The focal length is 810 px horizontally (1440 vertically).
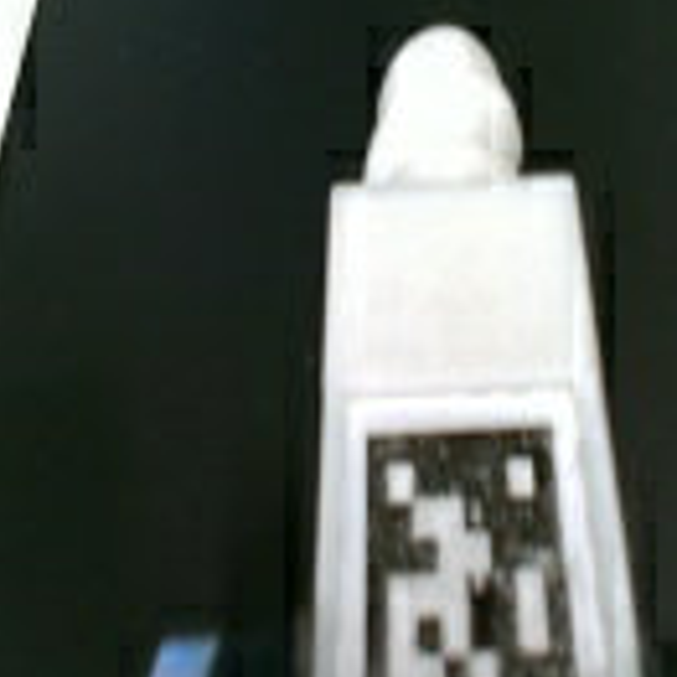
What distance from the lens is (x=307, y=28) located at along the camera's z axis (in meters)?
0.165

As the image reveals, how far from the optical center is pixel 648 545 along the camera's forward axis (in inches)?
4.41

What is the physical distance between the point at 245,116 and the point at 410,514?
92 mm

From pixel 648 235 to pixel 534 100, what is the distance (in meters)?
0.027

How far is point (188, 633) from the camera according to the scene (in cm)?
11.5

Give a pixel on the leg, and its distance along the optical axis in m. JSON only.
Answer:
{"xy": [462, 472], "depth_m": 0.076}

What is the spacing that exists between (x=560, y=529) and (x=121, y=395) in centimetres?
8.1

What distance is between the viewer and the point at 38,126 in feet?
0.529

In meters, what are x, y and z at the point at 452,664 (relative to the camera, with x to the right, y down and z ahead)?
(0.010, 0.015, 0.069)

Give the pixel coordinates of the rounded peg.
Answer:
(452, 100)

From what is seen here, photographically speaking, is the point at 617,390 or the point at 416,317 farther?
the point at 617,390

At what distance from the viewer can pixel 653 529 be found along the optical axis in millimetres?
113

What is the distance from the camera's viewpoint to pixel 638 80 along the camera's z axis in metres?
0.149

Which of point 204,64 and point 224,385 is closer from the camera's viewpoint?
point 224,385

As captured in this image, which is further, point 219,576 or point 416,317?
point 219,576

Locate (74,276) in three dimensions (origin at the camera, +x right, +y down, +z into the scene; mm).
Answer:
(-45, -6, 144)

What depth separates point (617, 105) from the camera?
14.7 centimetres

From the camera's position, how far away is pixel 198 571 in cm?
11.9
